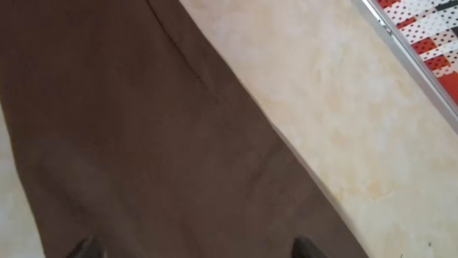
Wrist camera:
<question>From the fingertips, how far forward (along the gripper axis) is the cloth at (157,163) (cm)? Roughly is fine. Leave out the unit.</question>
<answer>8</answer>
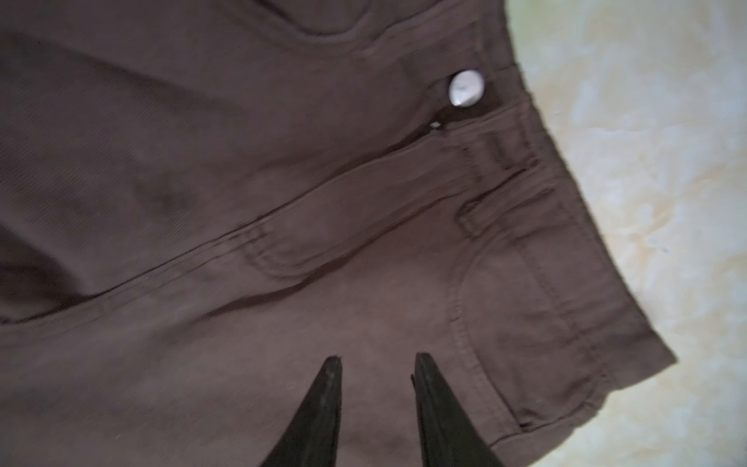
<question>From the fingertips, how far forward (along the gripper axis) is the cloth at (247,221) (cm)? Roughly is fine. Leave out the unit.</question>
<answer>7</answer>
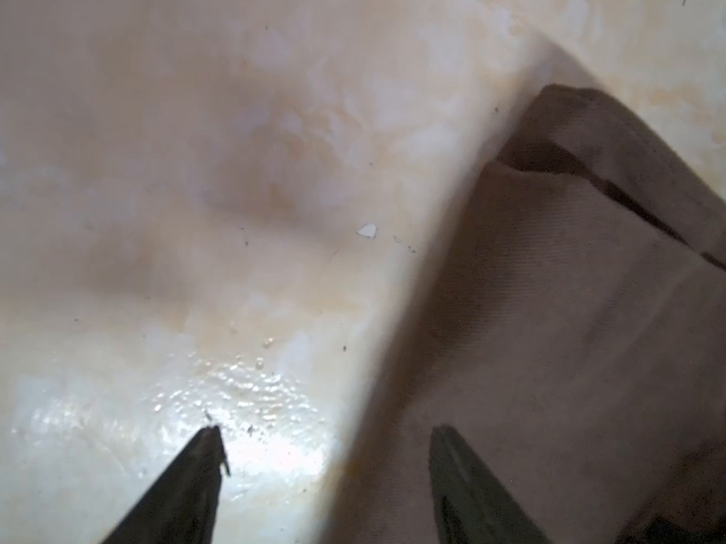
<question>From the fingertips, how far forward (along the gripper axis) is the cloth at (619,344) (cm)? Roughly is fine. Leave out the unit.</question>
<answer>5</answer>
